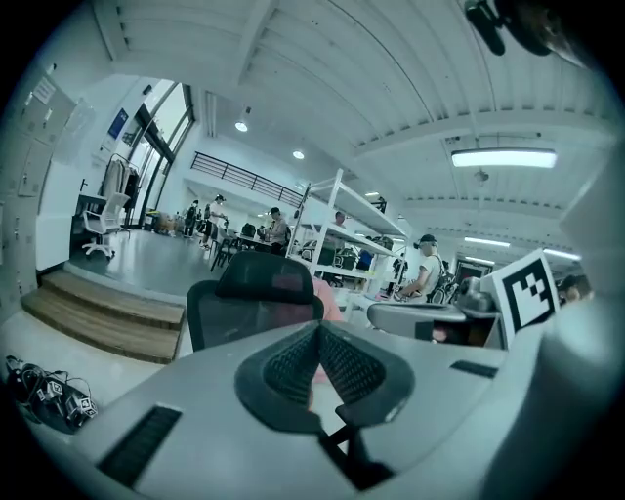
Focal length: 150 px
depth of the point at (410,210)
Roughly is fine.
3.2 m
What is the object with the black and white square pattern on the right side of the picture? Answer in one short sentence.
It is a white panel with a printed black and white marker on it.
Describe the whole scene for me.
This is a wide fisheye view of a large, bright indoor workspace with a white ceiling and lights. A pale surface and dark gripper fingers fill the foreground, with an office chair and white shelving beyond them. Several people are standing further back, and wooden steps lead up to a raised floor on the left.
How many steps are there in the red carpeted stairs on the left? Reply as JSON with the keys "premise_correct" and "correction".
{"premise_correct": false, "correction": "The steps on the left are brown and look like wood, not red carpet."}
